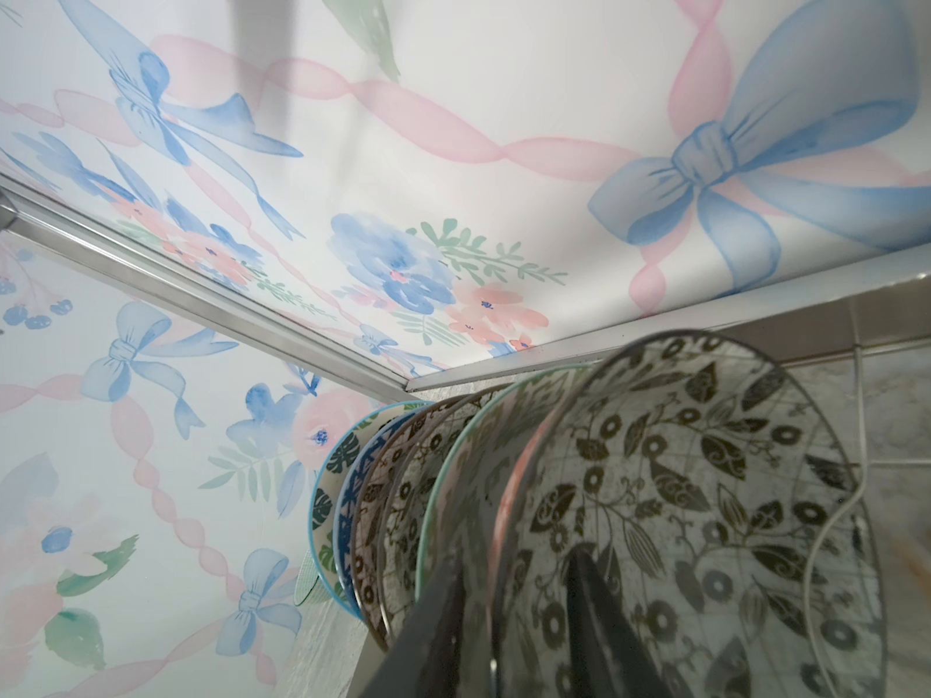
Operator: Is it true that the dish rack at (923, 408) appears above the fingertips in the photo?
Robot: yes
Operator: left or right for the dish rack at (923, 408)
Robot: right
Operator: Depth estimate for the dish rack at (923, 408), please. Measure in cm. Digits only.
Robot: 14
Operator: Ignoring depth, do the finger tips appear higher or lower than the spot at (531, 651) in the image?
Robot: higher
